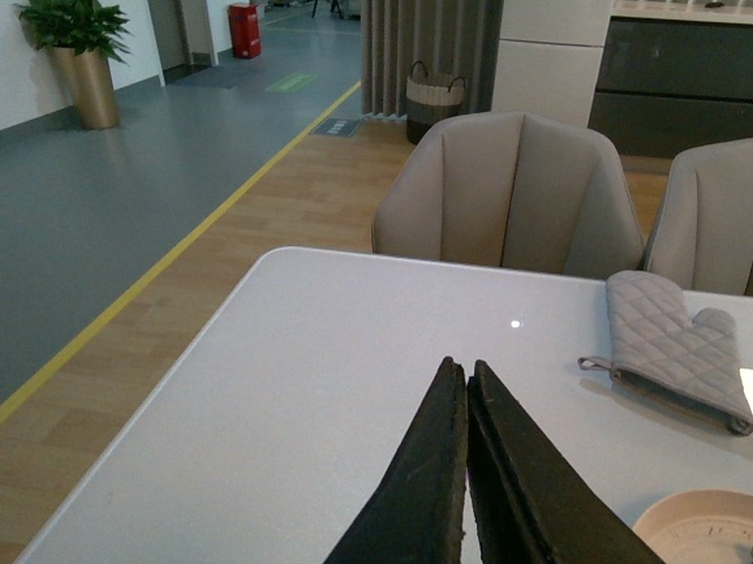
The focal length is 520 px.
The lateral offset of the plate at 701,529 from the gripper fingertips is 23.2cm to the right.
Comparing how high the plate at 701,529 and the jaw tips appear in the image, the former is lower.
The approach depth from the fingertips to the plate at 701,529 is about 18.6cm.
